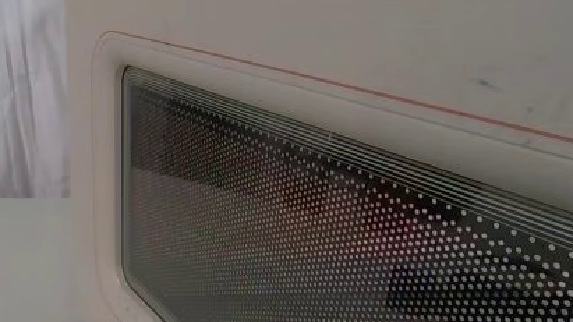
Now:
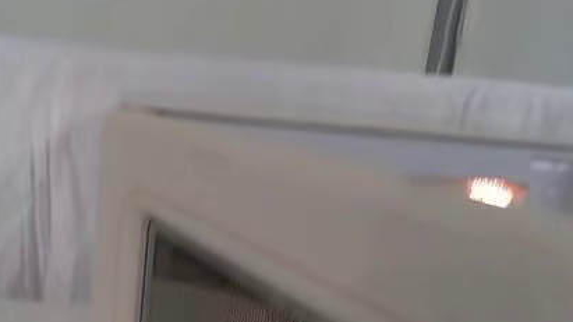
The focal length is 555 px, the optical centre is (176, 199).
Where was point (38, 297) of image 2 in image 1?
[27, 196]
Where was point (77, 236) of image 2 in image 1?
[63, 129]
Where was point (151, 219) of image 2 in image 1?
[126, 65]
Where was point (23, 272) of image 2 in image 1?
[10, 171]
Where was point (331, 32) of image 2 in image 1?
out of view
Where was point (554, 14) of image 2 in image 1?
out of view
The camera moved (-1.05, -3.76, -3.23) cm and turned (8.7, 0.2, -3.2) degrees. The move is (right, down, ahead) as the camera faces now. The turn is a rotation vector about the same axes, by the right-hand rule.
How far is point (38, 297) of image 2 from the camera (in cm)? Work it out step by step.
Same point in image 1: (27, 196)
Lens distortion: small
Corrected for the turn = (27, 196) rotated by (-8.7, -0.2, 3.2) degrees = (22, 272)
Parallax in y = 272 - 297 = -25 px
Pixels from centre = 272 - 199 = 73 px
Depth = (focal length · move down - pixels from centre · move ahead) / parallax = (555 · (-3.76) - 73 · (-3.23)) / (-25) = (-2086.8 - (-235.79)) / (-25) = -1851.01 / (-25) = 74.0 cm
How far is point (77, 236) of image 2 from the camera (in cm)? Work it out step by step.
Same point in image 1: (63, 129)
Lens distortion: small
Corrected for the turn = (63, 129) rotated by (-8.7, -0.2, 3.2) degrees = (64, 207)
Parallax in y = 207 - 236 = -29 px
Pixels from centre = 207 - 199 = 8 px
Depth = (focal length · move down - pixels from centre · move ahead) / parallax = (555 · (-3.76) - 8 · (-3.23)) / (-29) = (-2086.8 - (-25.84)) / (-29) = -2060.96 / (-29) = 71.1 cm
